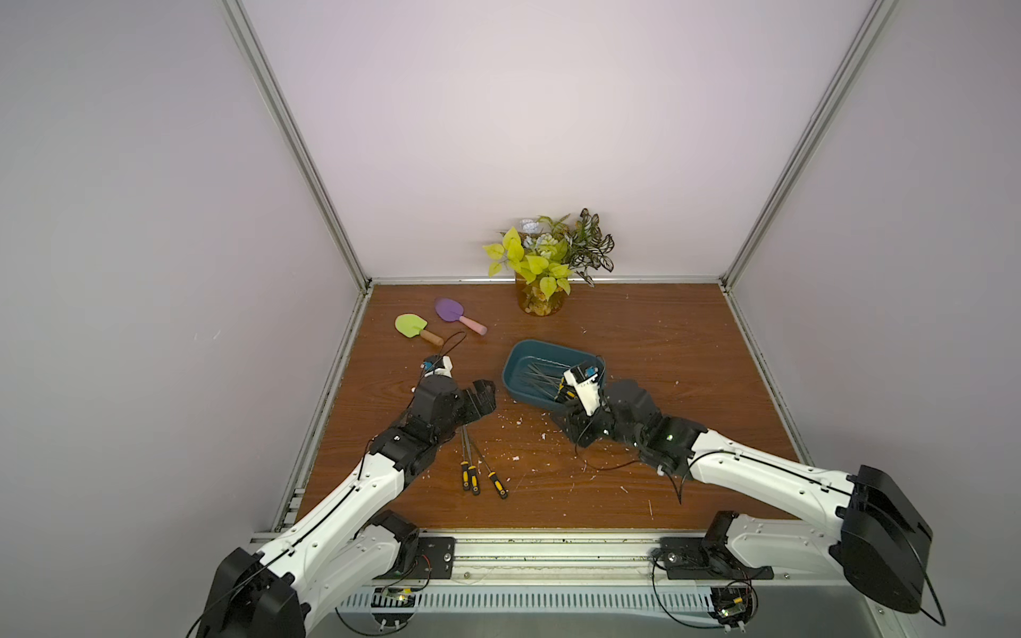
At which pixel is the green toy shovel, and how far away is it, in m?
(412, 326), 1.126 m
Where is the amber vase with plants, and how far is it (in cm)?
(546, 252), 103.8 cm
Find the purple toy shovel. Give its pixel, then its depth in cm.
(452, 312), 116.8 cm
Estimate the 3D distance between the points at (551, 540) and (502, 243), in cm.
68.7
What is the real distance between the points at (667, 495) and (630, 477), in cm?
8.0
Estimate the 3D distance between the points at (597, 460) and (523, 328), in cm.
42.3
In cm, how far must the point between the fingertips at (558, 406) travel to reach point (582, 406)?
10.1
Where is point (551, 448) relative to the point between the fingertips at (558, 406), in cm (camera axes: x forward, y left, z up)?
9.6, 0.7, -11.9
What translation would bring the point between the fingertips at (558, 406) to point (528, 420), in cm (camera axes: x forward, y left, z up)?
14.6, 5.9, -6.9
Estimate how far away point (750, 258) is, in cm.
116.2
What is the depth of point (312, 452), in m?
0.916
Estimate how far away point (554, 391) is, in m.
0.981
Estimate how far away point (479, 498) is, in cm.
82.9
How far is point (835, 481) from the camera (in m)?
0.450
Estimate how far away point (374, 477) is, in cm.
53.3
